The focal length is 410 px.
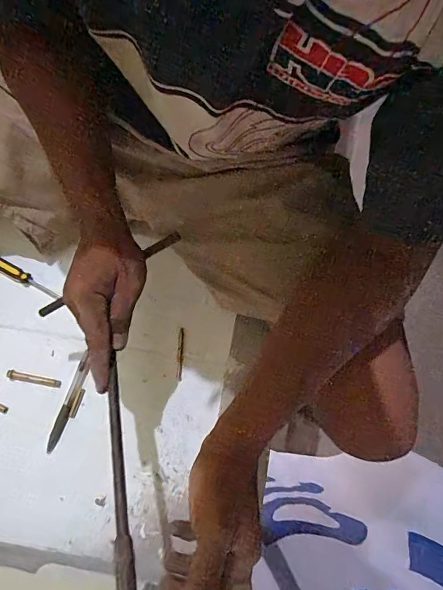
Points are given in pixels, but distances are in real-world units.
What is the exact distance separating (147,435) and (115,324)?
0.674 feet

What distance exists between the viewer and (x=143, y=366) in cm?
55.3

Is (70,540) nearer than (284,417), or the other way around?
(284,417)

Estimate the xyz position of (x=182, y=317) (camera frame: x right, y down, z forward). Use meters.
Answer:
(-0.054, 0.031, 0.564)

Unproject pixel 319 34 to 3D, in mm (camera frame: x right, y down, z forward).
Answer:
(62, -164, 255)

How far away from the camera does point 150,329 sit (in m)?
0.563

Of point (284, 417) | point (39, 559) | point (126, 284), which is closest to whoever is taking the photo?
point (284, 417)

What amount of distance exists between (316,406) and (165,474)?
0.707ft

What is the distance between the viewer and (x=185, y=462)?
0.513 metres

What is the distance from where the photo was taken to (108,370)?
0.376m

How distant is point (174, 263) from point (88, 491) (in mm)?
313

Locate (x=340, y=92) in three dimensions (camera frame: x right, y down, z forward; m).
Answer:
(0.085, -0.146, 0.292)

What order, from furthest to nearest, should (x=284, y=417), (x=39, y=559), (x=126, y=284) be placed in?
1. (x=39, y=559)
2. (x=126, y=284)
3. (x=284, y=417)

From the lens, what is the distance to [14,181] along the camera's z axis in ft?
1.673

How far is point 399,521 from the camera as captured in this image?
32.37 inches

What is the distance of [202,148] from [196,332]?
0.256 m

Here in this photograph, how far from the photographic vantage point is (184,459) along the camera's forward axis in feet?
1.683

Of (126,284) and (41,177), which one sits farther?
(41,177)

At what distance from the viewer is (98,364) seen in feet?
1.223

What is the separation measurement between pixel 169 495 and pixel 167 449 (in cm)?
5.4

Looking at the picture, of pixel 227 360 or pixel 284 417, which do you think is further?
pixel 227 360

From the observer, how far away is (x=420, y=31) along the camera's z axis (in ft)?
0.771

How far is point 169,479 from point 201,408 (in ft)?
0.308
